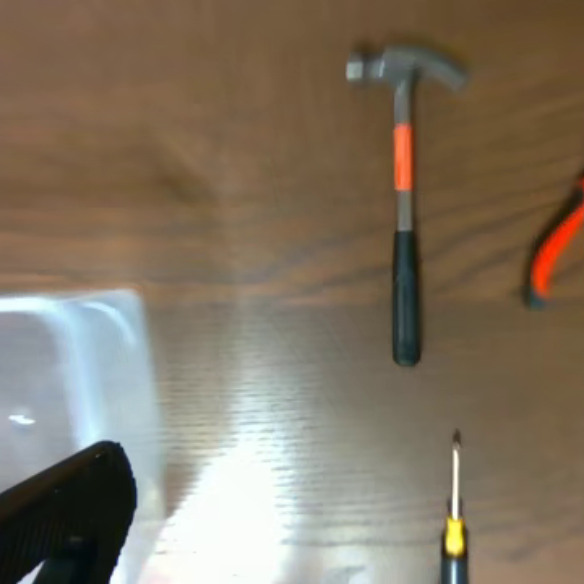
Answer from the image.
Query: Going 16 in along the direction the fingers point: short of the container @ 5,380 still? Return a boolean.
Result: False
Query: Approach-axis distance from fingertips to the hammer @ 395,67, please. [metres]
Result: Around 0.25 m.
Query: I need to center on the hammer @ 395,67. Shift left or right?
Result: Right.
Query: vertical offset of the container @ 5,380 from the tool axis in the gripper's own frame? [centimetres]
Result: 12 cm down.
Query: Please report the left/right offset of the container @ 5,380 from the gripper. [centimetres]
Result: 23 cm to the left.
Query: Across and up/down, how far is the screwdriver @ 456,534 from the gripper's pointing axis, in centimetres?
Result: 5 cm to the right, 21 cm down.
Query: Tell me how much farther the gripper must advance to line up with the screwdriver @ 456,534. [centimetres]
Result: Around 17 cm.
